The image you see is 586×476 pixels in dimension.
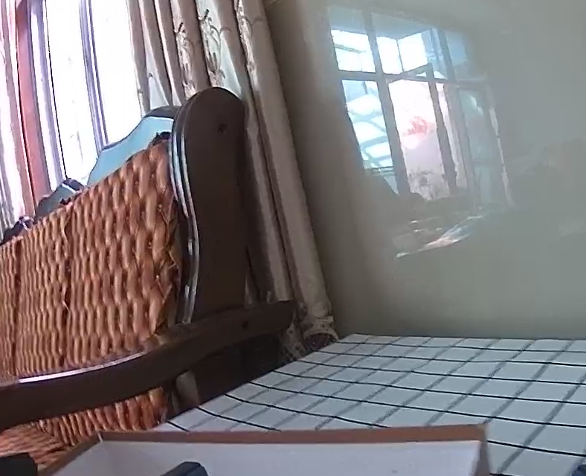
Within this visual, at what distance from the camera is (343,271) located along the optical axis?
2.714 ft

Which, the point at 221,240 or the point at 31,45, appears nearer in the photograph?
the point at 221,240

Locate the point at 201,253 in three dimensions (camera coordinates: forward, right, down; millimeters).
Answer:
(775, -129, 19)

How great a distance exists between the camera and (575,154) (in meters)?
0.54

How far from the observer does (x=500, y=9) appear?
58.0cm

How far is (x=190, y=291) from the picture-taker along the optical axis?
0.77 metres

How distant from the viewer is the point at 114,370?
607 mm

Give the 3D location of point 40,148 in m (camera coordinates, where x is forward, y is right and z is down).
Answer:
(2.016, -0.996, -0.382)

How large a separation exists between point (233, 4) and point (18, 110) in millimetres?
1487

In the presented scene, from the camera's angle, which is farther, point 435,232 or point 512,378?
point 435,232

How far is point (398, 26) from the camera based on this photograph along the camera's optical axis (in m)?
0.69

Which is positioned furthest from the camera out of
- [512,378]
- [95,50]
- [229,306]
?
[95,50]

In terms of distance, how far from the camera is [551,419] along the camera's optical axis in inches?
14.65

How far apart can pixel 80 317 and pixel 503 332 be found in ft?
2.61

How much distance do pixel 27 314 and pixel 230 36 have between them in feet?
3.13

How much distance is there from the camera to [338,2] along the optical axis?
29.84 inches

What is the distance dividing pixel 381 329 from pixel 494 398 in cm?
34.9

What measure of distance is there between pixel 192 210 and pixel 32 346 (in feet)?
2.69

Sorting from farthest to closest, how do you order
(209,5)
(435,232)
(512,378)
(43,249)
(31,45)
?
(31,45)
(43,249)
(209,5)
(435,232)
(512,378)

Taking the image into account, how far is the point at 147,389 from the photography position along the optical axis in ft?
2.07

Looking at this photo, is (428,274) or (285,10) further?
(285,10)

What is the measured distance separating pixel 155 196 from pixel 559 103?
22.51 inches

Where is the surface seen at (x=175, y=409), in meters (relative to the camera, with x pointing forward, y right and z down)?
(0.752, -0.172, 0.235)
